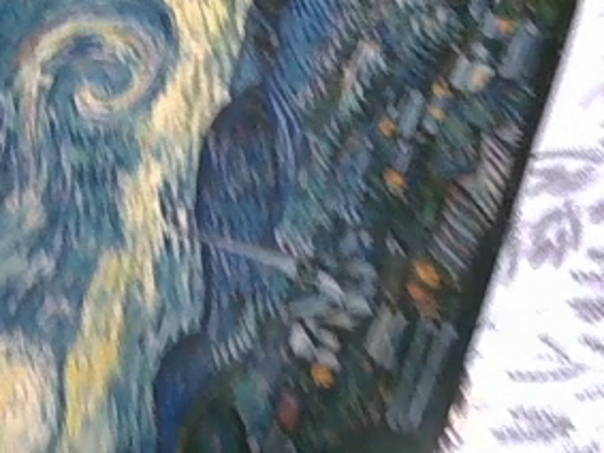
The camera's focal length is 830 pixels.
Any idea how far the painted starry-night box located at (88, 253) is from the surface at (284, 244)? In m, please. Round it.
Around 0.04 m.
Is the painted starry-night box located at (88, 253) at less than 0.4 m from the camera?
Yes.
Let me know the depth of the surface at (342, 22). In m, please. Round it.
Around 0.20 m.
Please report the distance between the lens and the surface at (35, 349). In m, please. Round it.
Around 0.17 m.
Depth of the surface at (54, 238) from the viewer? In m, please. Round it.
Around 0.18 m.
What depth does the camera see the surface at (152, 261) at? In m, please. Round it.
Around 0.18 m.
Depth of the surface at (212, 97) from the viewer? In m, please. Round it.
Around 0.20 m.
